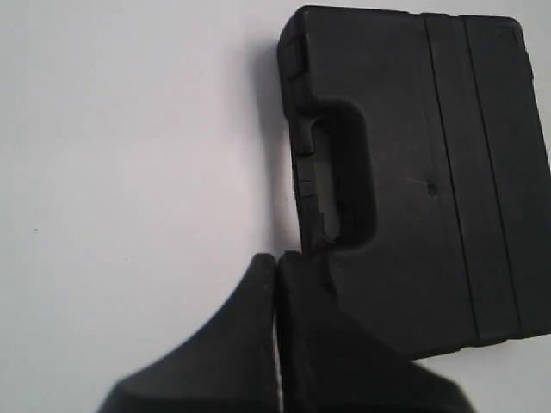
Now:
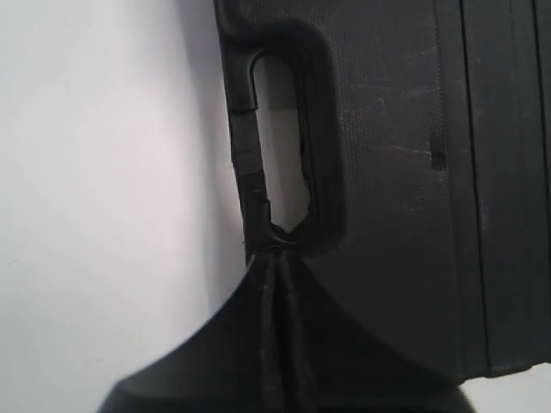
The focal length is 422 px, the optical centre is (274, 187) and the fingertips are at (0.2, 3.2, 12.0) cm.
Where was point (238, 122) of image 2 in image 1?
[300, 162]
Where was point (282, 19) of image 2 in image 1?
[335, 99]
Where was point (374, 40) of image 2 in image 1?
[389, 115]
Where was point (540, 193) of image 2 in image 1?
[496, 213]
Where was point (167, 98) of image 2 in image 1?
[243, 149]
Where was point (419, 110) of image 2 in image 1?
[418, 157]
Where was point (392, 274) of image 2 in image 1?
[407, 262]
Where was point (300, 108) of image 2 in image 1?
[335, 161]
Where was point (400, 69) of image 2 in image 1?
[406, 132]
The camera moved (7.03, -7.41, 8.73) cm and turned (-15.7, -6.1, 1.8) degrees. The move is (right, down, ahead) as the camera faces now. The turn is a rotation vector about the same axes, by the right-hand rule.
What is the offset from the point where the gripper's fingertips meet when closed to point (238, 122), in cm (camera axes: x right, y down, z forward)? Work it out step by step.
In image 1: (300, 162)
Lens distortion: small
With the camera's turn undone = (300, 162) rotated by (15.7, 6.1, -1.8) degrees = (346, 38)
Disparity in x = 346 - 238 = 108 px
Pixels from centre = 346 - 274 = 72 px
Depth = (focal length * move right - pixels from centre * move ahead) / disparity = (422 * 7.03 - 72 * 8.73) / 108 = (2966.66 - 628.56) / 108 = 2338.1 / 108 = 21.6 cm
Right of the camera = (x - centre x) * depth / focal length = (238 - 274) * 21.6 / 422 = -1.8 cm
Down from the camera = (y - centre y) * depth / focal length = (122 - 187) * 21.6 / 422 = -3.3 cm
From the fingertips = (right, down, depth) - fingertips = (-1.8, -3.3, 21.6) - (0.2, 3.2, 12.0) = (-2.0, -6.5, 9.6) cm
Between the fingers? no
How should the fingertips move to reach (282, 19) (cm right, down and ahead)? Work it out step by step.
In image 1: (335, 99)
Lens distortion: small
With the camera's turn undone = (335, 99) rotated by (15.7, 6.1, -1.8) degrees = (386, -39)
Disparity in x = 386 - 282 = 104 px
Pixels from centre = 386 - 274 = 112 px
Depth = (focal length * move right - pixels from centre * move ahead) / disparity = (422 * 7.03 - 112 * 8.73) / 104 = (2966.66 - 977.76) / 104 = 1988.9 / 104 = 19.1 cm
Right of the camera = (x - centre x) * depth / focal length = (282 - 274) * 19.1 / 422 = 0.4 cm
Down from the camera = (y - centre y) * depth / focal length = (19 - 187) * 19.1 / 422 = -7.6 cm
From the fingertips = (right, down, depth) - fingertips = (0.4, -7.6, 19.1) - (0.2, 3.2, 12.0) = (0.2, -10.8, 7.1) cm
Between the fingers? no
